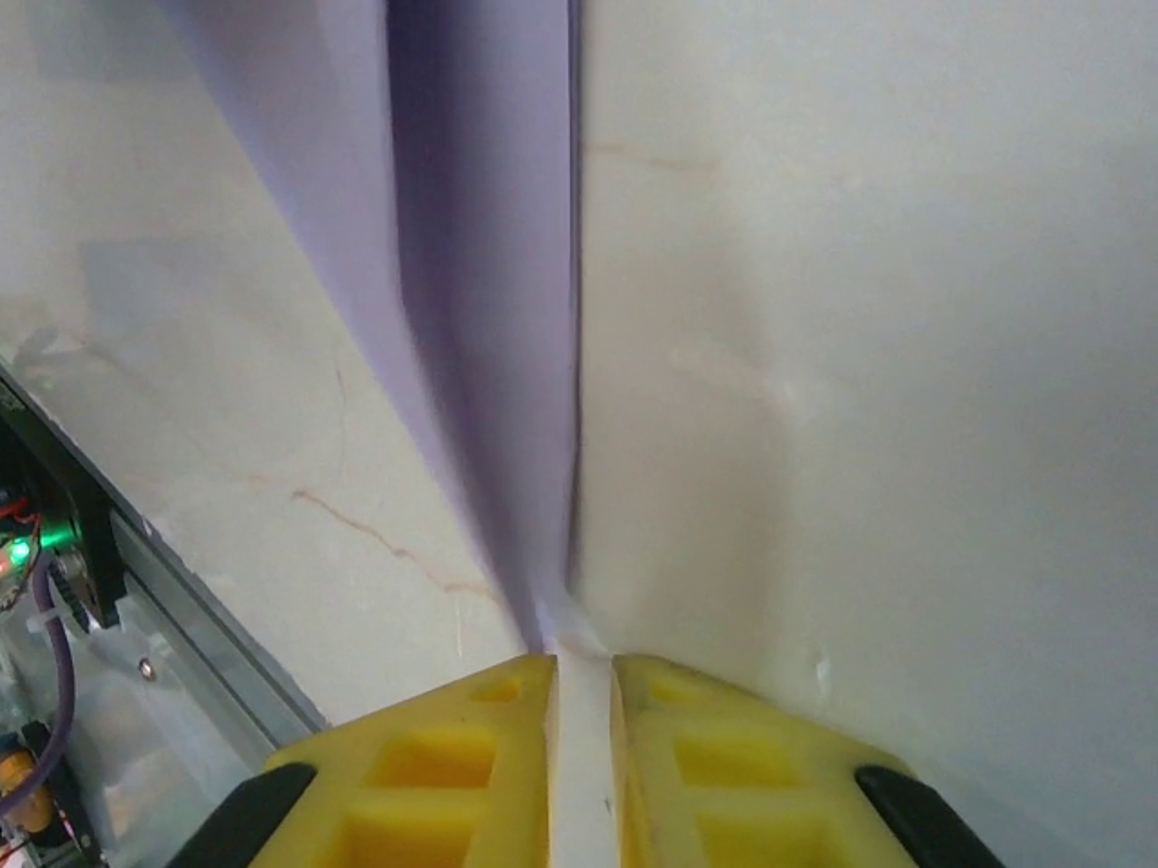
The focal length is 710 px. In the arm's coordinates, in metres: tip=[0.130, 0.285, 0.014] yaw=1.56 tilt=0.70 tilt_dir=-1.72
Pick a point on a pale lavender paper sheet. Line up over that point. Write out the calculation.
Pale lavender paper sheet: at (408, 140)
Going straight down, the gripper lands at: (610, 667)
Error right in the image ≈ -0.034 m
Error up in the image ≈ 0.068 m
Image right, in the arm's axes = (cos(yaw), sin(yaw)) = (cos(1.56), sin(1.56)) = (0.011, 1.000)
Image up, in the arm's axes = (-sin(yaw), cos(yaw)) = (-1.000, 0.011)
Move = error right × image right + error up × image up = -0.034 × (0.011, 1.000) + 0.068 × (-1.000, 0.011) = (-0.068, -0.033) m
Target = tip + move = (0.130, 0.285) + (-0.068, -0.033) = (0.062, 0.252) m
Distance to move = √((-0.068)² + (-0.033)²) = 0.076 m
Lined up to begin with (within 0.02 m)? 0.076 ≥ 0.02, so no
